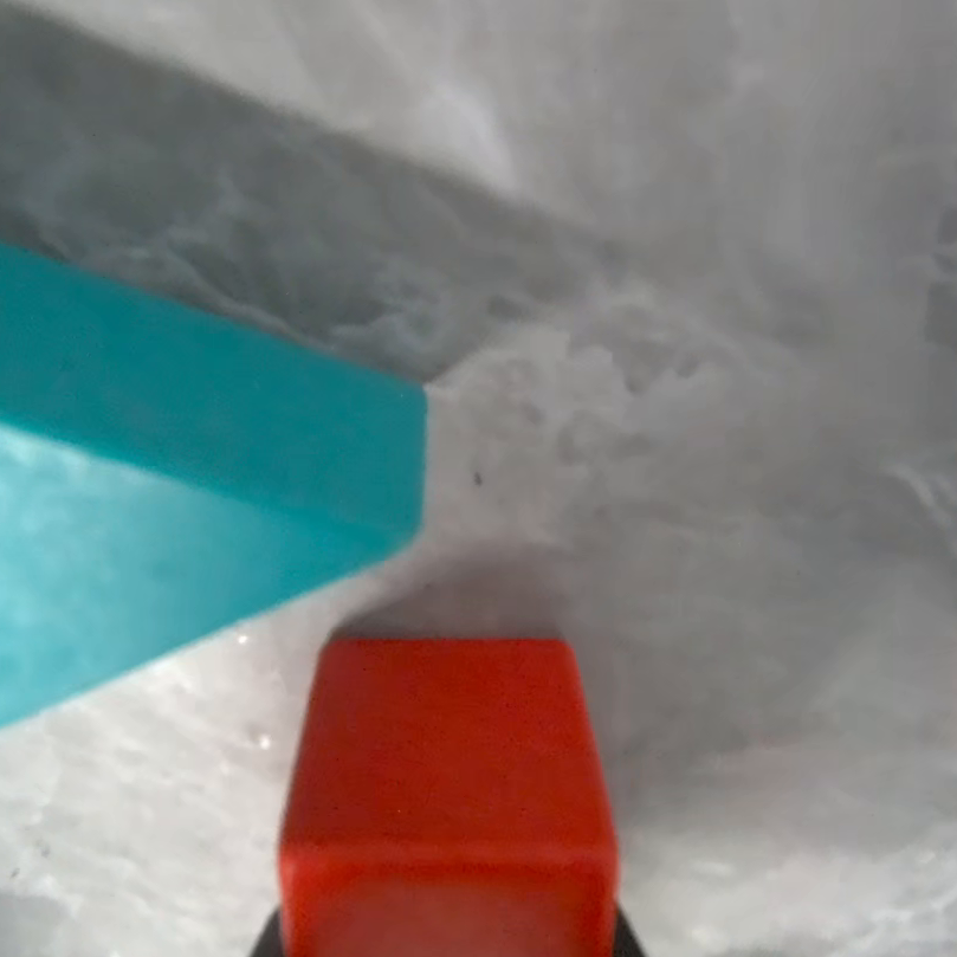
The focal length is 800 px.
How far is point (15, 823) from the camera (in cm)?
10.6
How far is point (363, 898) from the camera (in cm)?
6.8
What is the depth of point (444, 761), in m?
0.08
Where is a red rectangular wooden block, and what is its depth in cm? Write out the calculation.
Position in the image: (451, 865)
Edges: (285, 931), (612, 931)
Apparent size = 612 − 285 = 327 px
Physical size ≈ 2.9 cm
Distance = focal length × physical size / apparent size = 800 × 2.9 / 327 = 7.1 cm
